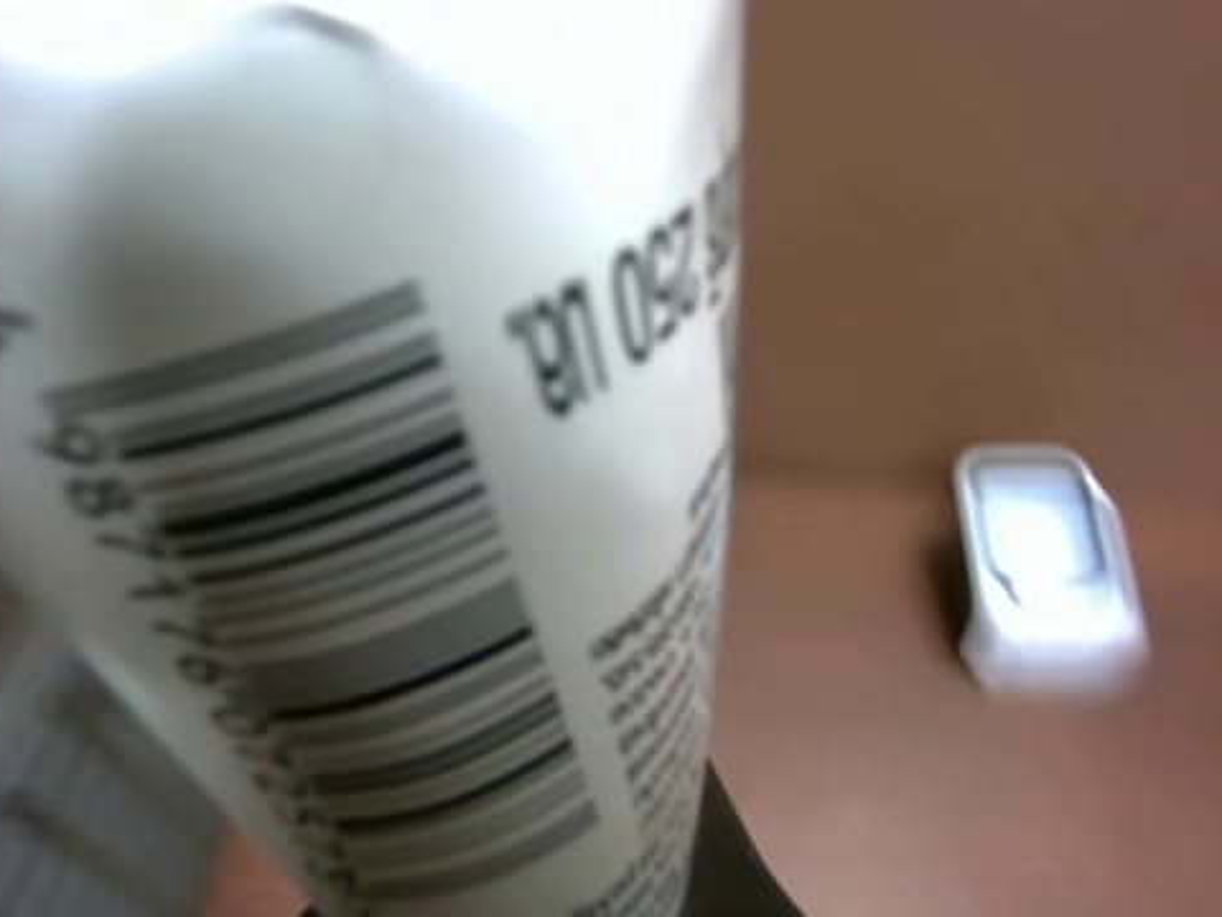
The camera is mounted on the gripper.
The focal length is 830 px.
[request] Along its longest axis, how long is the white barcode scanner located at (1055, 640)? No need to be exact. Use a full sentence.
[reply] Judging from the image, the white barcode scanner located at (1055, 640) is about 0.16 m long.
